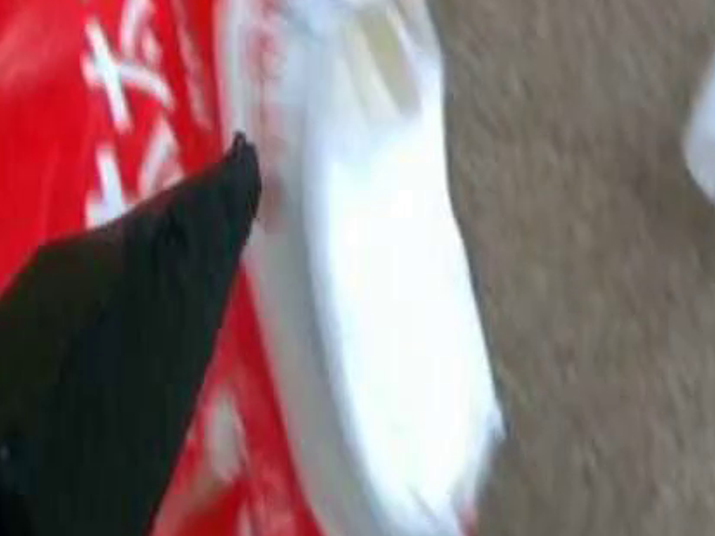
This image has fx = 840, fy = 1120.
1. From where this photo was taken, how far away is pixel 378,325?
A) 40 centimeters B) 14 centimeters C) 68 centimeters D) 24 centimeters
B)
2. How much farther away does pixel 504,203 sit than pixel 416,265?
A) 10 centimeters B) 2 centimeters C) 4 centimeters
C)
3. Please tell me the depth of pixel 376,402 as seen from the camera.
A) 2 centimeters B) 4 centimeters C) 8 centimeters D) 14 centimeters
D)
